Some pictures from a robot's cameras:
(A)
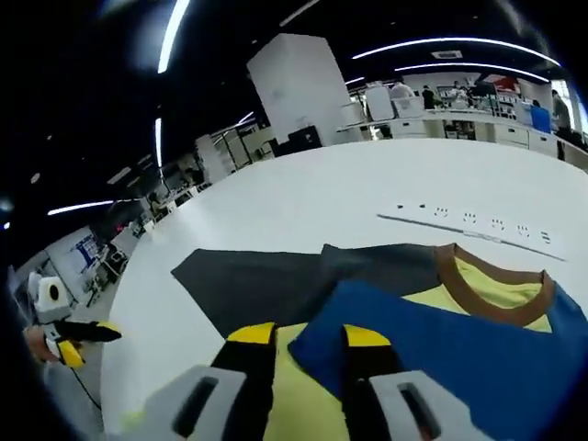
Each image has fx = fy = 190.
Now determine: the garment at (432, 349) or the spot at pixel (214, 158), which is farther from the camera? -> the spot at pixel (214, 158)
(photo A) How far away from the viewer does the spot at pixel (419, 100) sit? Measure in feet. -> 4.6 feet
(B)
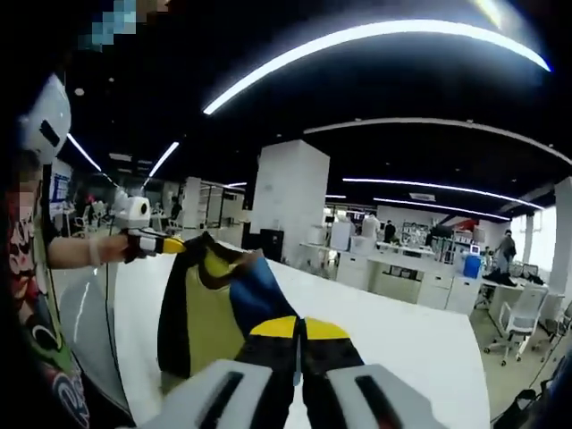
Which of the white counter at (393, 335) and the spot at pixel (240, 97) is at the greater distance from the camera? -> the spot at pixel (240, 97)
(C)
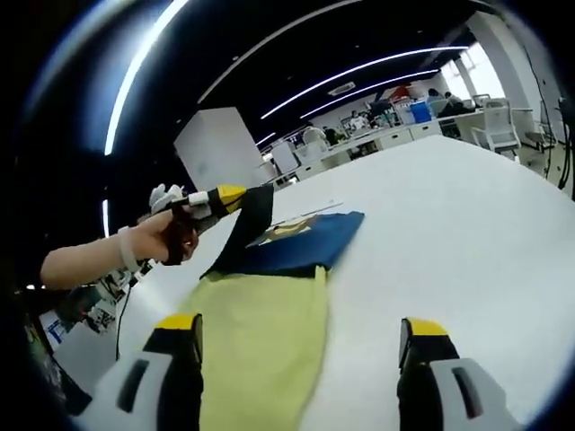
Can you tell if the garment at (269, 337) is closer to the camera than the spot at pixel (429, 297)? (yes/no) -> no
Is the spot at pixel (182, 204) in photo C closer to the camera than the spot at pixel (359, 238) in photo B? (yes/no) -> yes
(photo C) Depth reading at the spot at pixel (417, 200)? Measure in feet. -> 0.9 feet
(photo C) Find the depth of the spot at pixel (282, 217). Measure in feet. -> 1.9 feet
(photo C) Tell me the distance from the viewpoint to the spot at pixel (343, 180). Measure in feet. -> 2.0 feet
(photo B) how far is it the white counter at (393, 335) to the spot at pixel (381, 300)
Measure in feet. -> 1.2 feet
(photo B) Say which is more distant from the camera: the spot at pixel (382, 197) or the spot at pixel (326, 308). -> the spot at pixel (382, 197)
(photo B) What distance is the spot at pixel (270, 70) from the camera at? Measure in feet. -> 4.6 feet
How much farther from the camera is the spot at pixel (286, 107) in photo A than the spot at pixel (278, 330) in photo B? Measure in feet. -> 7.3 feet
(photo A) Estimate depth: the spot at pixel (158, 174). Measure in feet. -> 14.5 feet
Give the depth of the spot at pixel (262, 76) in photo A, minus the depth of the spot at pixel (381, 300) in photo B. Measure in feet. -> 4.2 feet
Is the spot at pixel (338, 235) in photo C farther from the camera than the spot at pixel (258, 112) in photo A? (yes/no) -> no
